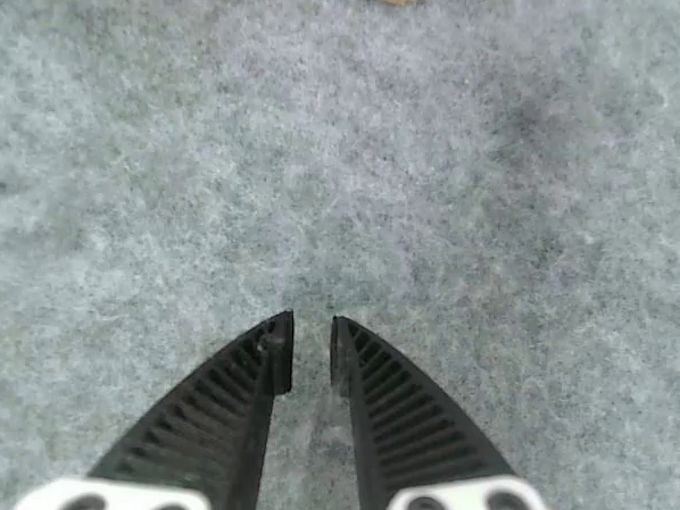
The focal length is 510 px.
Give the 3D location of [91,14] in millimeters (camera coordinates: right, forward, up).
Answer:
(-82, 171, 80)

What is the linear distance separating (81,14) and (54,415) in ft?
0.425

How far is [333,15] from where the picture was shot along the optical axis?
0.593 ft

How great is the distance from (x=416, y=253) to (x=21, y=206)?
0.129 meters

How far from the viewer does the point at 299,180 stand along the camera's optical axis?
0.175 m

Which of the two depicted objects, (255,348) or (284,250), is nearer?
(255,348)

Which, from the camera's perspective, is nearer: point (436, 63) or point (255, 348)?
point (255, 348)

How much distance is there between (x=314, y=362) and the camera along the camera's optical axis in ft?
0.561

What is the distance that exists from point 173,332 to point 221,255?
0.029m

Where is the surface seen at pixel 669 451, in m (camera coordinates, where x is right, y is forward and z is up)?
(0.116, 0.180, -0.069)

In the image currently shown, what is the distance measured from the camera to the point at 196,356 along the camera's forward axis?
0.547 feet

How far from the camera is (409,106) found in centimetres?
18.1

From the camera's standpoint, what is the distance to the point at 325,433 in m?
0.170

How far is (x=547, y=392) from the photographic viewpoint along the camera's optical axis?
180 mm

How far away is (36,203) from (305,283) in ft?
0.291

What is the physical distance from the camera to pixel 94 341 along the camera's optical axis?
0.164 metres

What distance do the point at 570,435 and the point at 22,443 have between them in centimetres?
17.9

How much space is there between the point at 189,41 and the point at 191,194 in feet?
0.172

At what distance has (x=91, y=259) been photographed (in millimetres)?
166

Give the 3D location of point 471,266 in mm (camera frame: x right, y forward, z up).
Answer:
(46, 180, -4)
